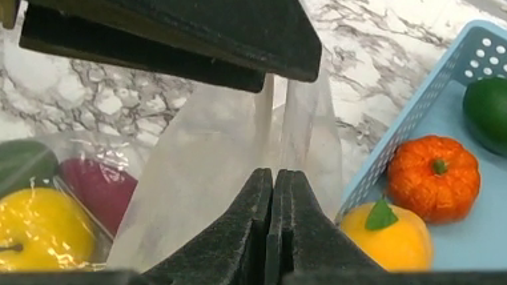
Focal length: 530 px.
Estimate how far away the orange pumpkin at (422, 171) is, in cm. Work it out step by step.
Physical span ≈ 7.5 cm
Opposite edges: (393, 157), (475, 198)
Span in pixels = √((475 − 393)² + (198 − 157)²) = 92 px
Distance from the camera = focal length × physical span ÷ span in pixels = 530 × 7.5 ÷ 92 = 43.2 cm
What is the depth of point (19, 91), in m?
0.51
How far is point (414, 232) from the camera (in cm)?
37.9
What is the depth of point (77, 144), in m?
0.48
